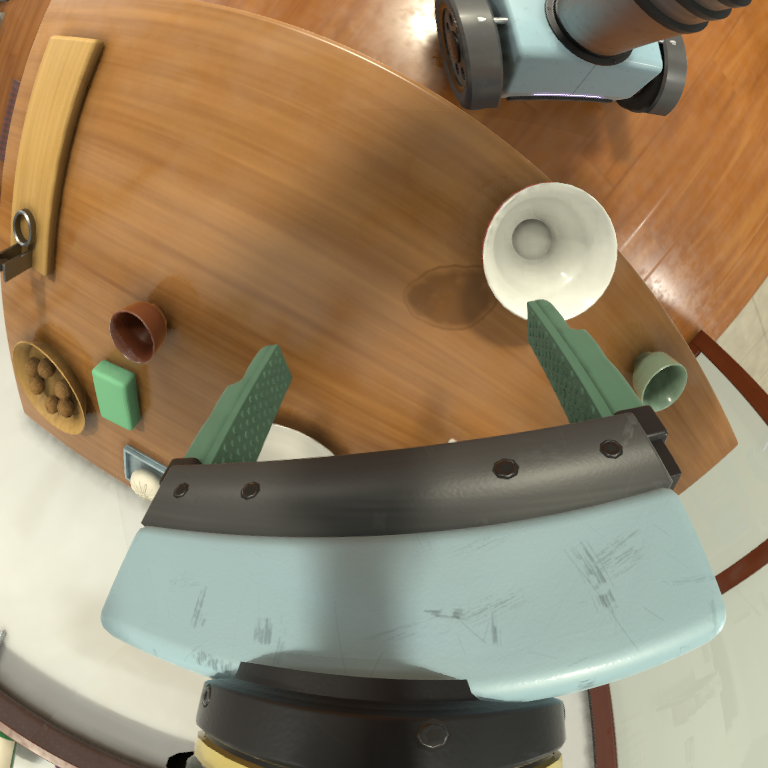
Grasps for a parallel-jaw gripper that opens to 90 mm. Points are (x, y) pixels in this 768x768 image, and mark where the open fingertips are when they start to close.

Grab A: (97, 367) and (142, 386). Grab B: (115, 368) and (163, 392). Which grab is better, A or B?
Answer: A

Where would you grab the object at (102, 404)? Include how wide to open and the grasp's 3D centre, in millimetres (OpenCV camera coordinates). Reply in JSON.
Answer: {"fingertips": [[96, 360], [140, 380]], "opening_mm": 86, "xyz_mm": [-363, -19, 381]}

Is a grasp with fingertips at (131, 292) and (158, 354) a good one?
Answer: Yes

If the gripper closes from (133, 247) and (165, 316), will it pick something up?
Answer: No

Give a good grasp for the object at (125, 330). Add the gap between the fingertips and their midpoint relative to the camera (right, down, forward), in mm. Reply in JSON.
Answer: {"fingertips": [[125, 294], [169, 354]], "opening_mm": 87, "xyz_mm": [-262, -66, 323]}

